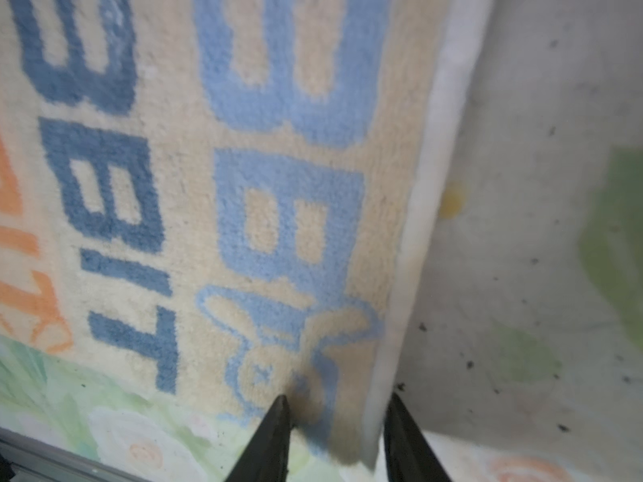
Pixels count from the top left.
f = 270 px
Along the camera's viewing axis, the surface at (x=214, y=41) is 6.5 centimetres out.
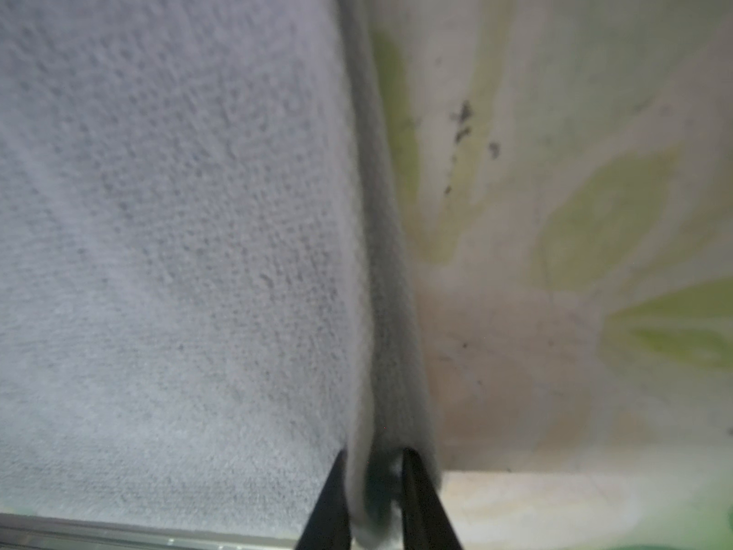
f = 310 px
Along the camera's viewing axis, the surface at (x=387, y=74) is 4.9 centimetres out.
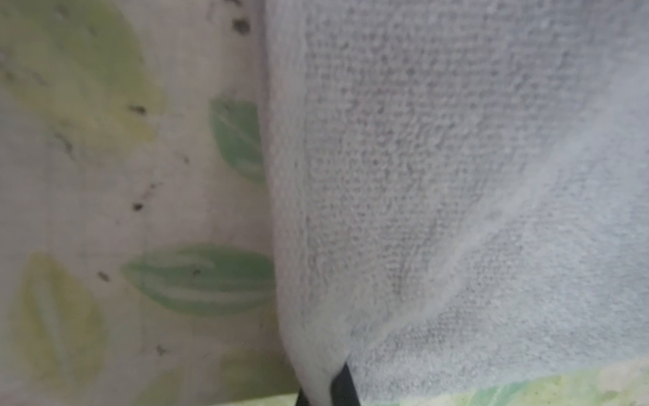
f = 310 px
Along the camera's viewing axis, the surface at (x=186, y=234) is 6.9 centimetres out.
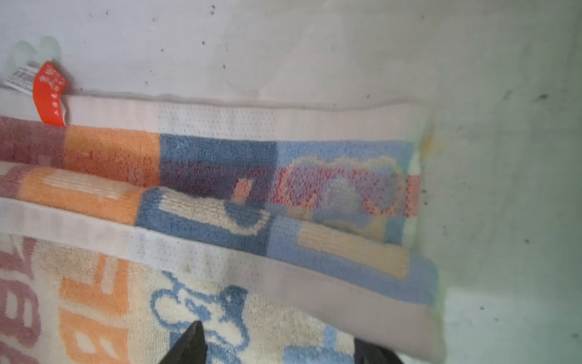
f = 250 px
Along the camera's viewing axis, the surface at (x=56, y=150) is 13.4 centimetres out.
